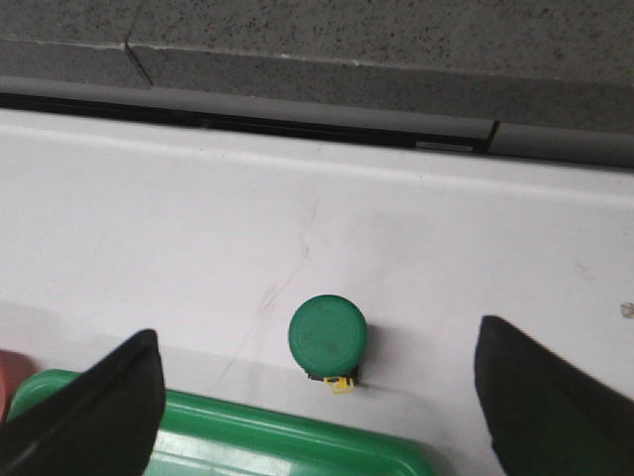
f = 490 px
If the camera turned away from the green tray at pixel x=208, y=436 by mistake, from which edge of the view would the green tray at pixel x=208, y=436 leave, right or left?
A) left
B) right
A)
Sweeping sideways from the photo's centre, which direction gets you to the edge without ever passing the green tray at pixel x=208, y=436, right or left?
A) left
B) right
B)
